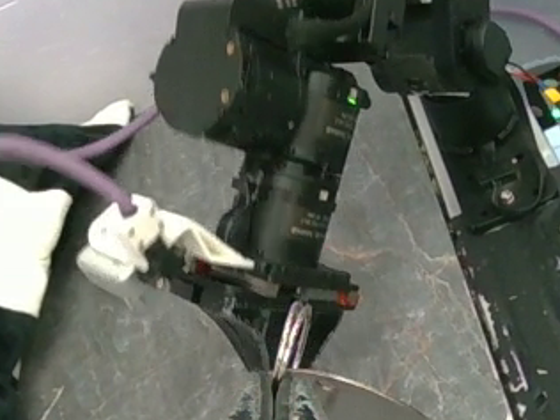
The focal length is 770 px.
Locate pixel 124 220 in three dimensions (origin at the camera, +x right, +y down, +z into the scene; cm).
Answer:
(-7.6, 0.6, 37.5)

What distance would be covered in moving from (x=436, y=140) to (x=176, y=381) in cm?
28.8

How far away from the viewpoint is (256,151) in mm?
387

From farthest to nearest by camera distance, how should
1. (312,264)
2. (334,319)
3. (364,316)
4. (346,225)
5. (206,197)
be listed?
(206,197), (346,225), (364,316), (334,319), (312,264)

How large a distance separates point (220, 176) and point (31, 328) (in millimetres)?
232

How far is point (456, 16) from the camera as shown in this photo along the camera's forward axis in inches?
20.20

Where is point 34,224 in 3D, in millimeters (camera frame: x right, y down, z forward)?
(-230, 14, 721)

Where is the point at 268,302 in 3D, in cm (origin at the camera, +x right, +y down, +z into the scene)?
(-0.6, 5.0, 40.6)

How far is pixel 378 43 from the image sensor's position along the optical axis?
40.4 cm

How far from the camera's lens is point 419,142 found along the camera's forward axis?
0.665m

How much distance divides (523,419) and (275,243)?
7.99 inches

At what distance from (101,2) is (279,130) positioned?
54.7cm

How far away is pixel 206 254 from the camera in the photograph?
1.253ft

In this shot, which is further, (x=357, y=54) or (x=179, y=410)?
(x=179, y=410)

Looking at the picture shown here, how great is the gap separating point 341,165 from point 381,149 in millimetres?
264

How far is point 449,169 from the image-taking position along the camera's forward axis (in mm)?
615

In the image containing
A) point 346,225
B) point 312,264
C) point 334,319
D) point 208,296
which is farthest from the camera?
point 346,225

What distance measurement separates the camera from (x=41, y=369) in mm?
707

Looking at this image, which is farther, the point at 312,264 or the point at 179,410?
the point at 179,410

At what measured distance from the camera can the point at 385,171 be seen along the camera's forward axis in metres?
0.664

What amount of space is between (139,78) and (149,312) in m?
0.345

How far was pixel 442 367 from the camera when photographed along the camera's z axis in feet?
1.705

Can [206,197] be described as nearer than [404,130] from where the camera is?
No
